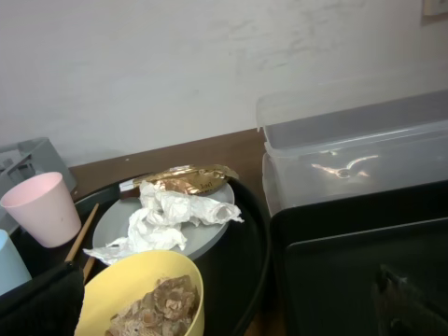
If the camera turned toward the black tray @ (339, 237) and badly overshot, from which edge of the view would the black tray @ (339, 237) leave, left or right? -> left
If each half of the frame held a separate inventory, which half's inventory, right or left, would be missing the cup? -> right
